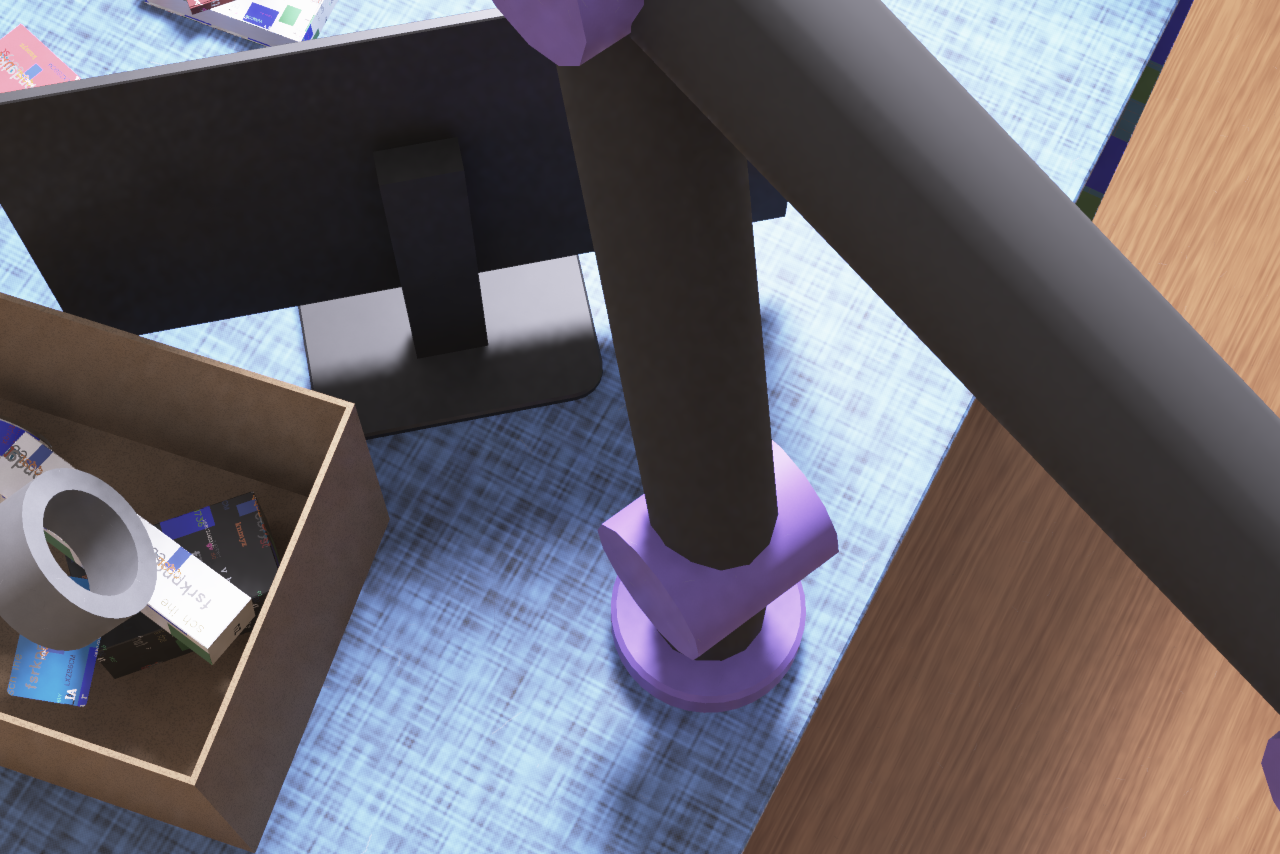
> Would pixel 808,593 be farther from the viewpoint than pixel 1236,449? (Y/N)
Y.
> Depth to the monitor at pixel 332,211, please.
1.37 m.
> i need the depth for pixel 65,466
1.40 m.
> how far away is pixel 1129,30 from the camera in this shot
1.68 m.
